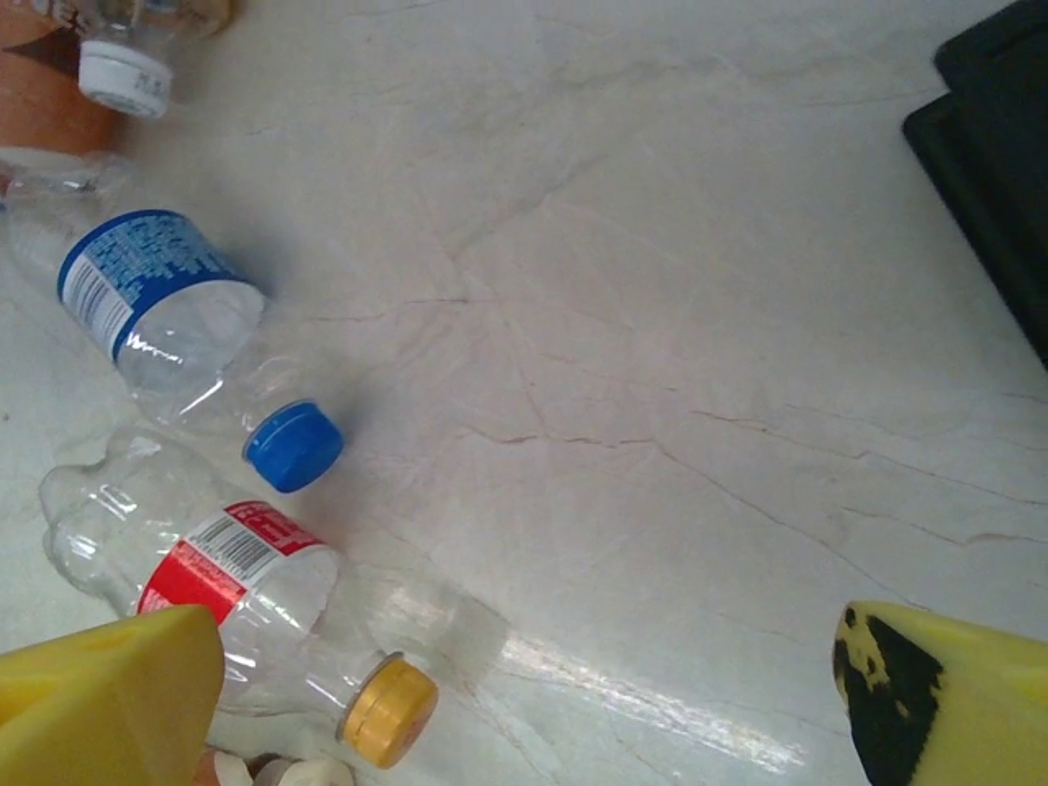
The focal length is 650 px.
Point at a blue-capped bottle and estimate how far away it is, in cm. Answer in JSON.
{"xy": [128, 266], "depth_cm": 22.2}
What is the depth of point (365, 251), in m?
0.25
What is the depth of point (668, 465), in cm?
20.5
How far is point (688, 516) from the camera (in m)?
0.20
